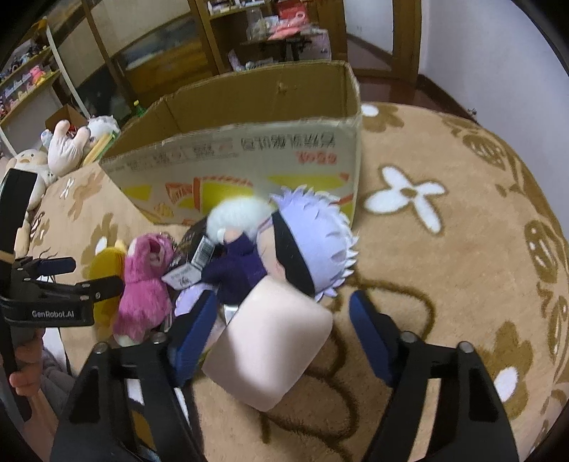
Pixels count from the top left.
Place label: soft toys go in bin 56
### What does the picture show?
A gripper reaches towards a pile of soft toys and a pale pink object beside a box on a flower-patterned surface.

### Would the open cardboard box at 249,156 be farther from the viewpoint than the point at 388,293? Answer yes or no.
No.

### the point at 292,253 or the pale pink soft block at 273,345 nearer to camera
The pale pink soft block.

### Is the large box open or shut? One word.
Open

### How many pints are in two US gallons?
There are 16 US pints in two US gallons.

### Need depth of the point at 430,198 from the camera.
I'd estimate 0.187 m.

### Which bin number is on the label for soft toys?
The label says soft toys go in bin 56.

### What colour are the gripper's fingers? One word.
Black

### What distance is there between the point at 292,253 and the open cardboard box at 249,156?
About 0.068 m apart.

